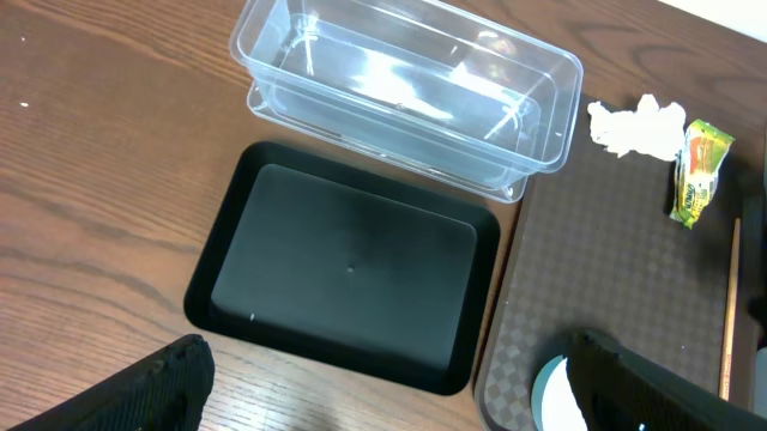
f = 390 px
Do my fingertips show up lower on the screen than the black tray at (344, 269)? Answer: Yes.
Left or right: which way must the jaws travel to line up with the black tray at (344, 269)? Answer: Left, no doubt.
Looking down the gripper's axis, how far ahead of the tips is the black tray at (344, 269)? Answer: About 10.4in.
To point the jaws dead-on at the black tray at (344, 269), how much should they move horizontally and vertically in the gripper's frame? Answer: Move 1.7in to the left and 6.0in down.
